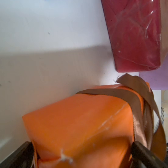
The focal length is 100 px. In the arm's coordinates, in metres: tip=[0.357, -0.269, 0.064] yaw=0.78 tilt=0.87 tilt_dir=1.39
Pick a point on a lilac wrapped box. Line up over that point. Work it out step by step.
Lilac wrapped box: pixel (161, 73)
Where the gripper would land: (82, 146)
Offset right in the image ≈ 0.264 m
Offset up in the image ≈ 0.083 m
Image right, in the arm's axes = (cos(yaw), sin(yaw)) = (cos(0.78), sin(0.78)) = (0.711, 0.703)
Image up, in the arm's axes = (-sin(yaw), cos(yaw)) = (-0.703, 0.711)
Move = offset right × image right + offset up × image up = 0.264 × (0.711, 0.703) + 0.083 × (-0.703, 0.711) = (0.129, 0.245) m
Target = tip + move = (0.357, -0.269) + (0.129, 0.245) = (0.486, -0.024) m
Distance to move = √(0.129² + 0.245²) = 0.277 m
Lined up before the move (within 0.02 m)? 0.277 ≥ 0.02, so no
